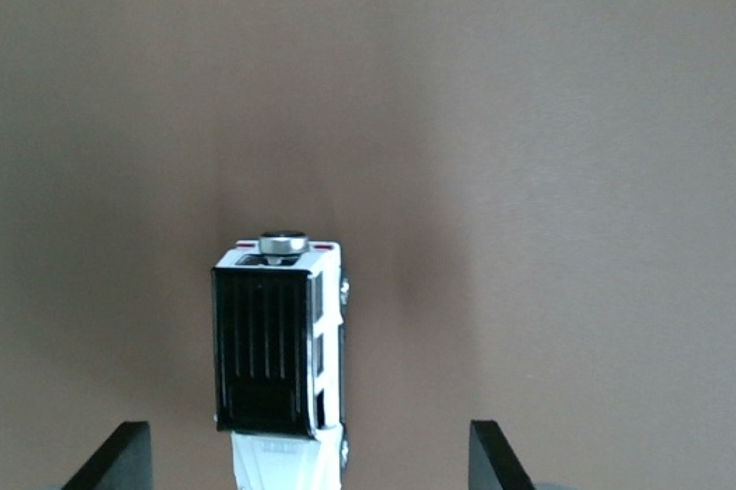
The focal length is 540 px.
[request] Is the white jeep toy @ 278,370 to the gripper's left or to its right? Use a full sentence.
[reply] With the gripper as reference, the white jeep toy @ 278,370 sits to the left.
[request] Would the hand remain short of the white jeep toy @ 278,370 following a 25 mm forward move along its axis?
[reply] yes
